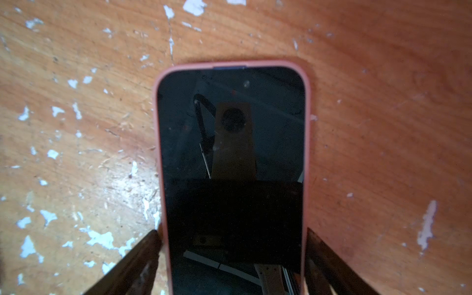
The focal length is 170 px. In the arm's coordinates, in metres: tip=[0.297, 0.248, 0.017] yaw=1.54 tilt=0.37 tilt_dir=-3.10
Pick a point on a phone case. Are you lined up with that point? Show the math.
Phone case: pixel (268, 63)
Where the gripper would land: (228, 237)
Offset right in the picture ≈ 0.020 m
Offset up in the picture ≈ 0.090 m
Picture right, in the arm's axes = (cos(yaw), sin(yaw)) = (cos(1.54), sin(1.54)) = (0.031, 1.000)
Picture up, in the arm's axes = (-sin(yaw), cos(yaw)) = (-1.000, 0.031)
Move = offset right × picture right + offset up × picture up = 0.020 × (0.031, 1.000) + 0.090 × (-1.000, 0.031) = (-0.089, 0.023) m
Target = tip + move = (0.297, 0.248) + (-0.089, 0.023) = (0.208, 0.271) m
Distance to move = √((-0.089)² + 0.023²) = 0.092 m
Lined up (within 0.02 m)? 0.092 ≥ 0.02, so no
